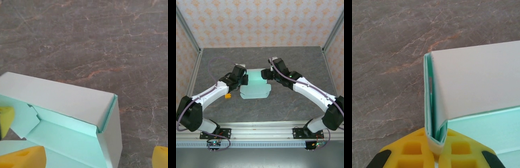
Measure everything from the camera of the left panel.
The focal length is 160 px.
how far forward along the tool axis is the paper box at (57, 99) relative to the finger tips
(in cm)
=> 6.0 centimeters
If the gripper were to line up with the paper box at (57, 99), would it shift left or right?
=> left
